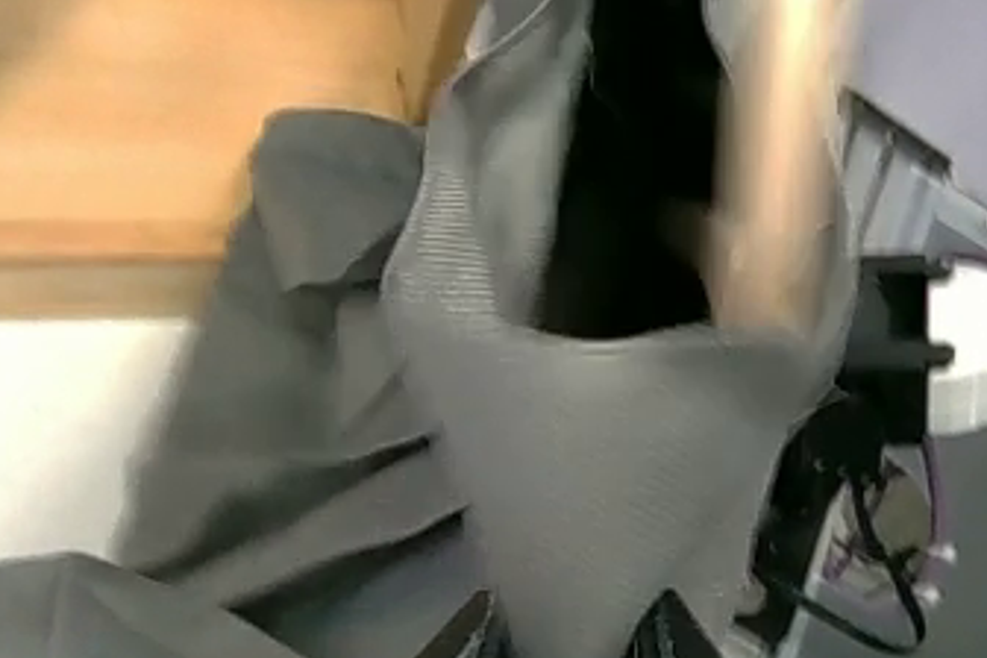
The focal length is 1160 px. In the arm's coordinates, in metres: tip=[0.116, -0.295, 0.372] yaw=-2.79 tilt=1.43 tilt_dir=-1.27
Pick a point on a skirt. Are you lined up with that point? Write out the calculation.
Skirt: pixel (574, 497)
Where the gripper would land if lowered vertically: (583, 612)
Error right in the picture ≈ -0.012 m
Error up in the picture ≈ -0.001 m
Picture right, in the arm's axes = (cos(yaw), sin(yaw)) = (cos(-2.79), sin(-2.79)) = (-0.939, -0.344)
Picture up, in the arm's axes = (-sin(yaw), cos(yaw)) = (0.344, -0.939)
Move = error right * picture right + error up * picture up = -0.012 * (-0.939, -0.344) + (-0.001) * (0.344, -0.939) = (0.011, 0.005) m
Goal = tip + move = (0.116, -0.295) + (0.011, 0.005) = (0.127, -0.290) m
Distance to move = sqrt(0.011^2 + 0.005^2) = 0.012 m
Lined up (within 0.02 m)? 0.012 < 0.02, so yes
